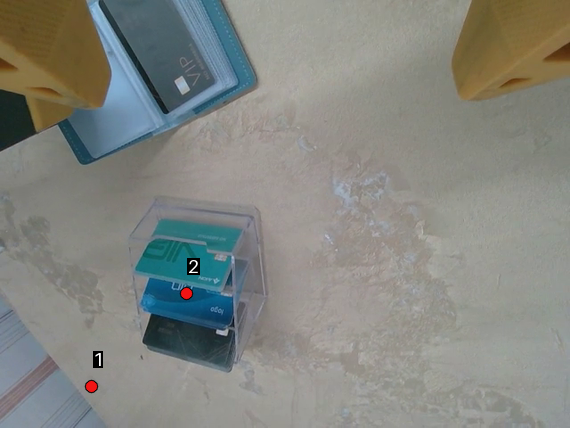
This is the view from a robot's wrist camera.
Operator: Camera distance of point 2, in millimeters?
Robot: Point 2 sits about 298 millimeters away.
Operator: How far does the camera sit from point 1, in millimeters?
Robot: About 564 millimeters from the camera.
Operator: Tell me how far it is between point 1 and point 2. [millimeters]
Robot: Straight line: 415 millimeters.
